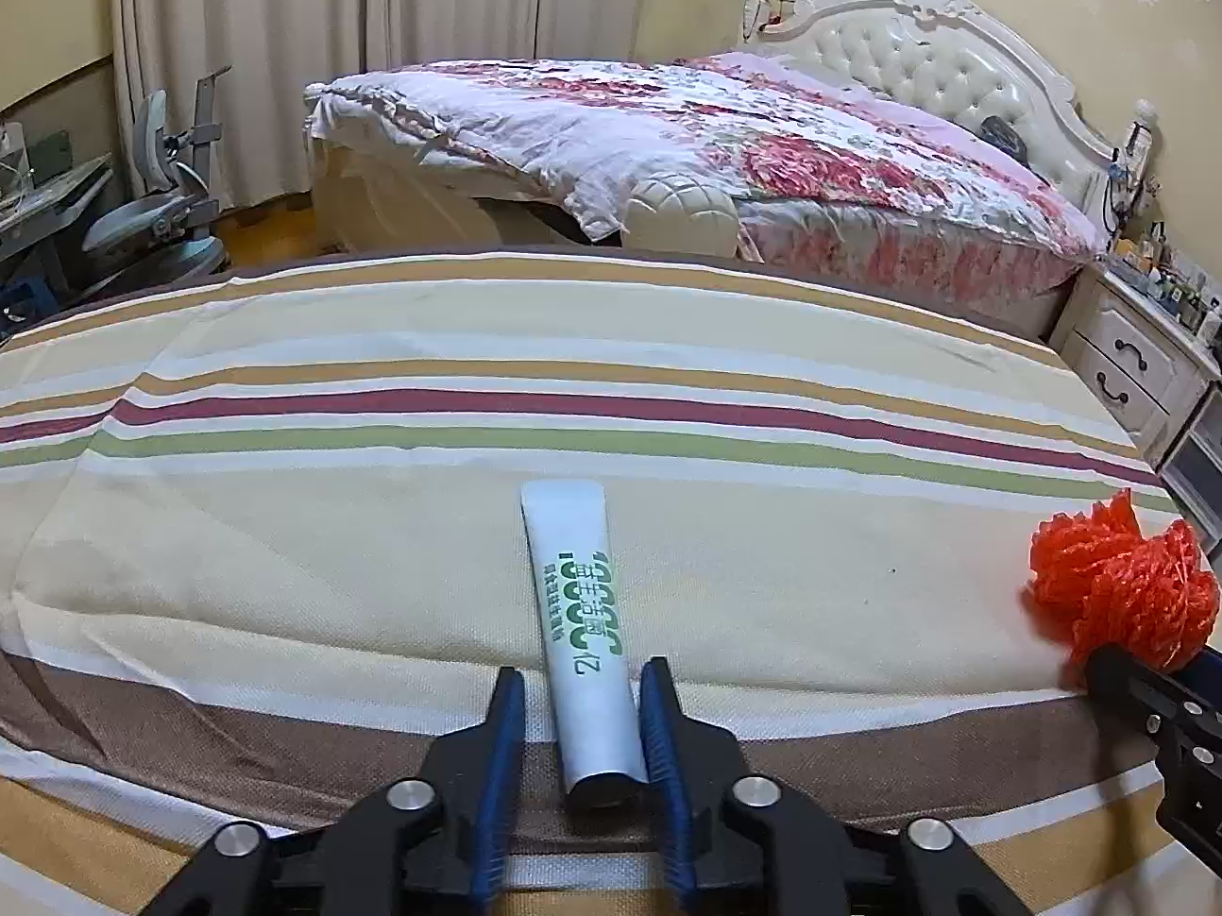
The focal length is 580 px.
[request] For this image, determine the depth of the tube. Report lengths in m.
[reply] 0.127 m
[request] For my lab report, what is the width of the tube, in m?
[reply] 0.017 m
